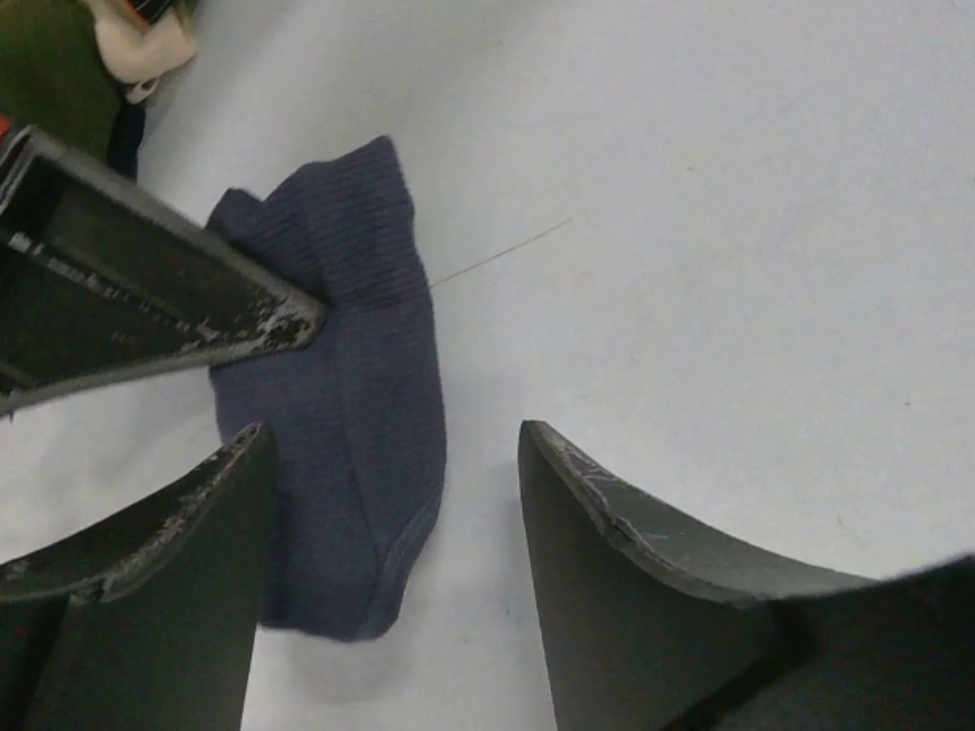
Query: For alignment with the navy underwear near column 355, row 399, would you move the gripper left or right?
Result: left
Query: Compute the distance along the gripper's forward axis from the finger tips to the navy underwear near column 355, row 399. Report lengths in cm. Just the number.
Result: 2.2
